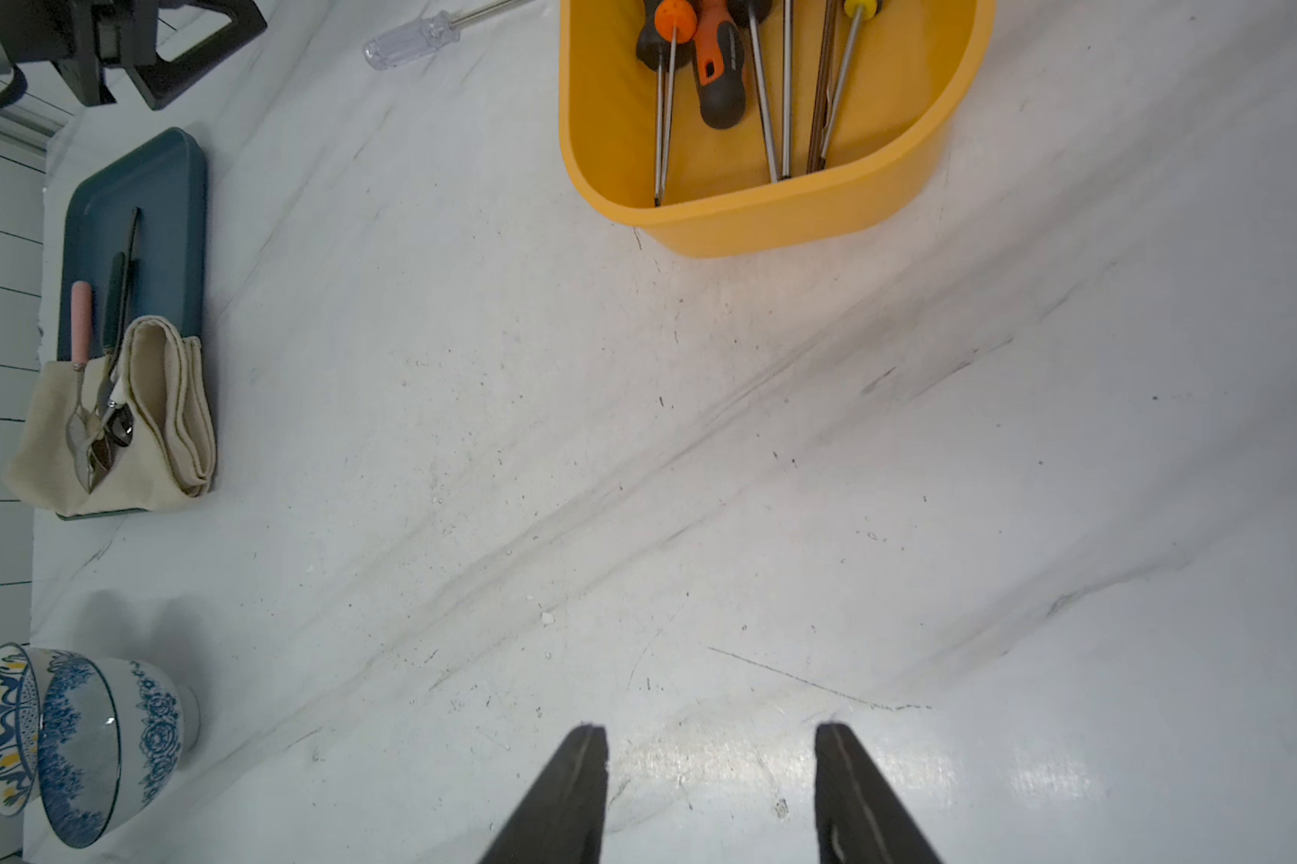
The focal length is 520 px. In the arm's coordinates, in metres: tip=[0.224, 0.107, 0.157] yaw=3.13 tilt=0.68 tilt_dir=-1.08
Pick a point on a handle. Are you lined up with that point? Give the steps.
Handle: pixel (716, 40)
Spot straight below the gripper: (830, 623)
Error right in the picture ≈ -0.042 m
Error up in the picture ≈ 0.248 m
Picture right, in the arm's axes = (cos(yaw), sin(yaw)) = (cos(3.13), sin(3.13)) = (-1.000, 0.012)
Picture up, in the arm's axes = (-sin(yaw), cos(yaw)) = (-0.012, -1.000)
Move = error right × picture right + error up × picture up = -0.042 × (-1.000, 0.012) + 0.248 × (-0.012, -1.000) = (0.039, -0.249) m
Target = tip + move = (0.224, 0.107) + (0.039, -0.249) = (0.263, -0.142) m
Length of the move = √(0.039² + (-0.249)²) = 0.252 m
Lined up (within 0.02 m)? 0.252 ≥ 0.02, so no
